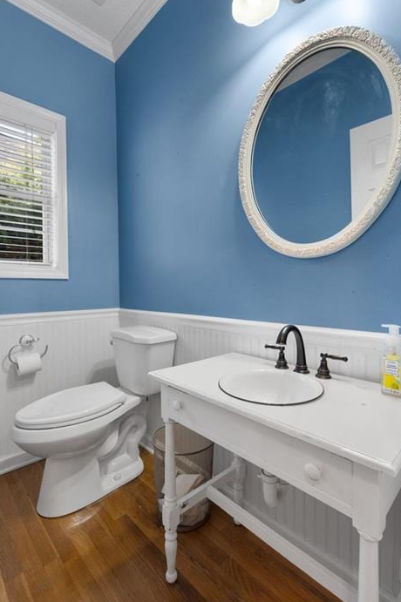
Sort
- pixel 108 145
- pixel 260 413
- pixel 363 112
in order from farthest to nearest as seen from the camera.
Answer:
1. pixel 108 145
2. pixel 363 112
3. pixel 260 413

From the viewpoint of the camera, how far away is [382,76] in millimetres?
851

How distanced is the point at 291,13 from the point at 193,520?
6.84ft

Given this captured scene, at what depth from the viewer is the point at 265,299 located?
123 centimetres

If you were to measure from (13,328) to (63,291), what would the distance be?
36 centimetres

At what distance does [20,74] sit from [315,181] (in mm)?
1879

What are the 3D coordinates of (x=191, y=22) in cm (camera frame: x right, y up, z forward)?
(-5, 148, 149)

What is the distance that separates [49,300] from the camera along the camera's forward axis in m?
1.87

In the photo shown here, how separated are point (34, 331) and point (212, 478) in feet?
4.34

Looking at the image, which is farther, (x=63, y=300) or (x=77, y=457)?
(x=63, y=300)

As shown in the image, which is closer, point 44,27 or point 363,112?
point 363,112

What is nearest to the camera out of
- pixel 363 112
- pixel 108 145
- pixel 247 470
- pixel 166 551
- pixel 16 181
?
pixel 363 112

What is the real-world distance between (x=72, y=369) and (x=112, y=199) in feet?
4.08

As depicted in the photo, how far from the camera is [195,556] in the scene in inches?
46.1

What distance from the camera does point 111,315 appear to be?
215cm

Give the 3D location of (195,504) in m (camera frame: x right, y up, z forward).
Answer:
(-0.02, -0.81, 1.19)

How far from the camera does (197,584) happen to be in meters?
1.06

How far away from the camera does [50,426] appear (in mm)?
1279

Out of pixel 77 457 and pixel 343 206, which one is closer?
pixel 343 206

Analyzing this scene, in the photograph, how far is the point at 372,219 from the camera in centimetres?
89

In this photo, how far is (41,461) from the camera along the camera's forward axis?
1.83 meters

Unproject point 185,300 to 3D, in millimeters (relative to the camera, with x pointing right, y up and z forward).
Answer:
(-84, 9, 1628)

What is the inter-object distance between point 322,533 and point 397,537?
259 mm
